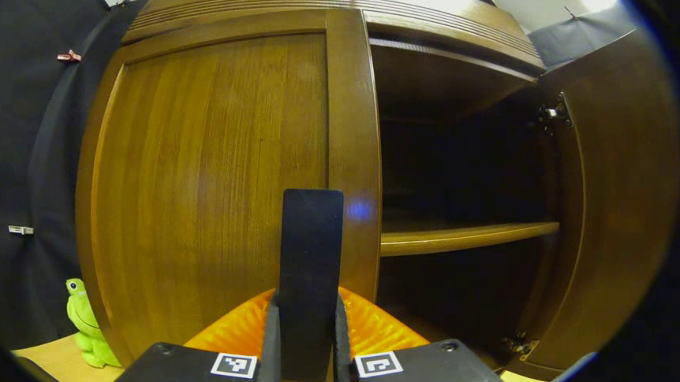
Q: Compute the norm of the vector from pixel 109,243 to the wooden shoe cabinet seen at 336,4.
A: 35.9 cm.
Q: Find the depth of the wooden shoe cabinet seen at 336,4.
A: 20.3 cm.
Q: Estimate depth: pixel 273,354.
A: 7.4 cm.
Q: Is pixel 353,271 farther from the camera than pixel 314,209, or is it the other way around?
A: Pixel 353,271.
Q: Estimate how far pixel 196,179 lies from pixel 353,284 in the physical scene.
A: 14.0 cm.
